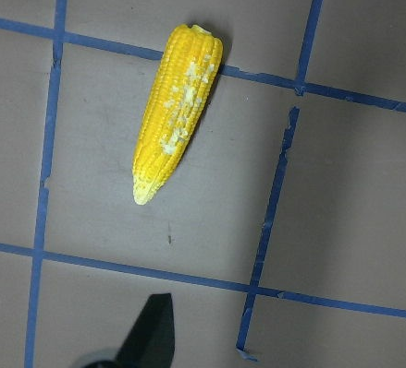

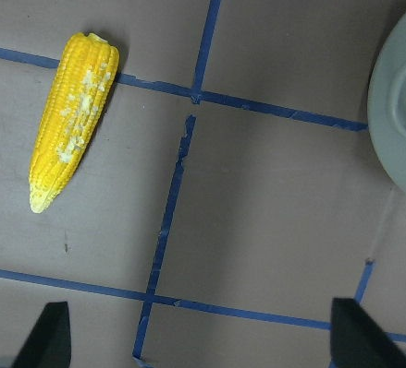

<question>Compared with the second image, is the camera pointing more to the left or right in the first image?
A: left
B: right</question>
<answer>A</answer>
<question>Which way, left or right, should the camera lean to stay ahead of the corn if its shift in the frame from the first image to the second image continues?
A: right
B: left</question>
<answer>B</answer>
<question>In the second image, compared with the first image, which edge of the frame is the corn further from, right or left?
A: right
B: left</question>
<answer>A</answer>
